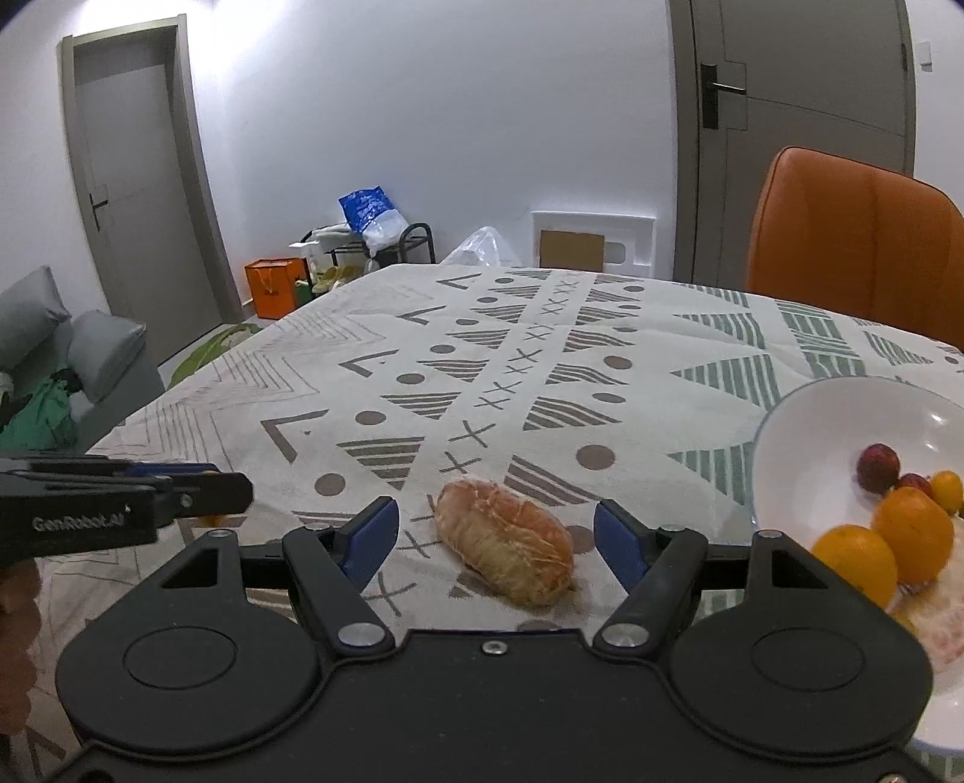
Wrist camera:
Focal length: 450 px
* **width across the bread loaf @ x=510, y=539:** 4 cm.
